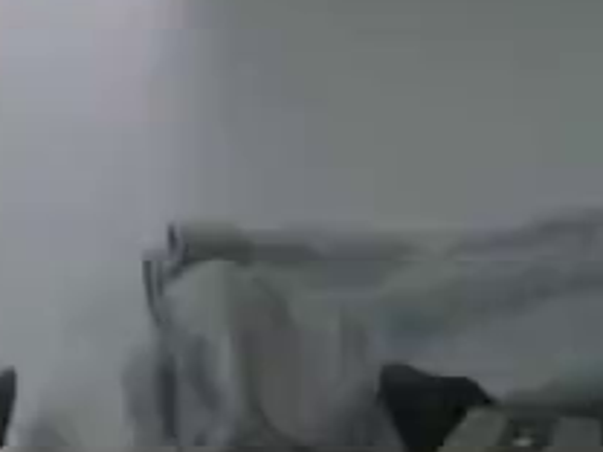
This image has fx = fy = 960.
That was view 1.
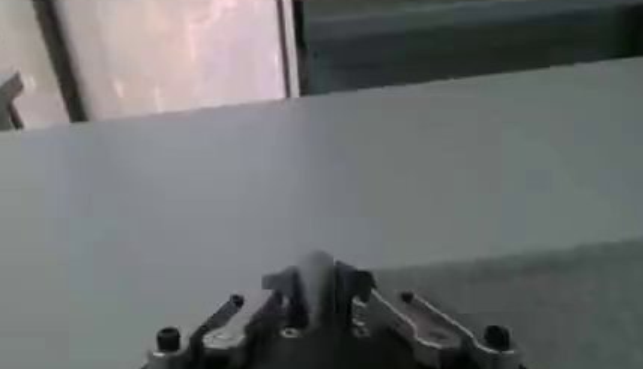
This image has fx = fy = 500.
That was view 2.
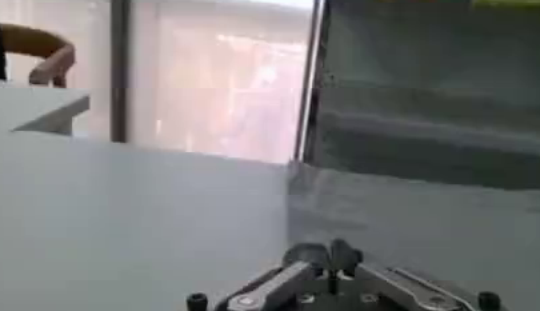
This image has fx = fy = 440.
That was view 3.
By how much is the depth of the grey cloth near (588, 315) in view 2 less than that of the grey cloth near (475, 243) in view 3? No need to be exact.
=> 18 centimetres
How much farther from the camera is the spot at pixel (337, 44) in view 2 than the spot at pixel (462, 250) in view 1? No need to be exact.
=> 101 centimetres
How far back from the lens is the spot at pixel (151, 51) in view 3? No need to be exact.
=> about 163 centimetres
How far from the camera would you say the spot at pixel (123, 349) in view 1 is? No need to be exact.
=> about 25 centimetres
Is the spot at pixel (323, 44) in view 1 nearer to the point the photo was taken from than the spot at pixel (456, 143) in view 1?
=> nope
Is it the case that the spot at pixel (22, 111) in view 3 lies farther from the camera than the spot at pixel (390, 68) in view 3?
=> nope
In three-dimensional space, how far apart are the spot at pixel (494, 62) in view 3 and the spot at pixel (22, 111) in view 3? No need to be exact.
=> about 126 centimetres
